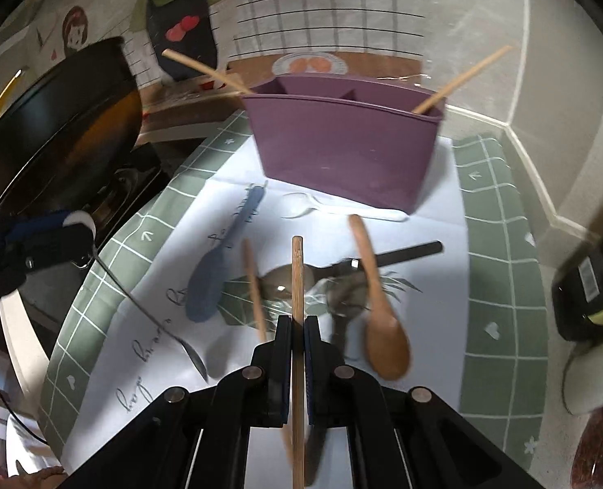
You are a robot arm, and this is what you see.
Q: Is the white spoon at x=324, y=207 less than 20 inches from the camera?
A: Yes.
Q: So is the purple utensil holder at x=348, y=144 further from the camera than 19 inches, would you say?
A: No.
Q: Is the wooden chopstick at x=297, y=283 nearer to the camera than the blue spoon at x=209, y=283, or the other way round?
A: The wooden chopstick.
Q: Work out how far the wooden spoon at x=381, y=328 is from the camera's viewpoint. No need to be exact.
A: 17 centimeters.
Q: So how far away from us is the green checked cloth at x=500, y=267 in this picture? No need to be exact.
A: 18 centimeters.
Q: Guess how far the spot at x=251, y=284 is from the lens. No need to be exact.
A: 20 centimeters.
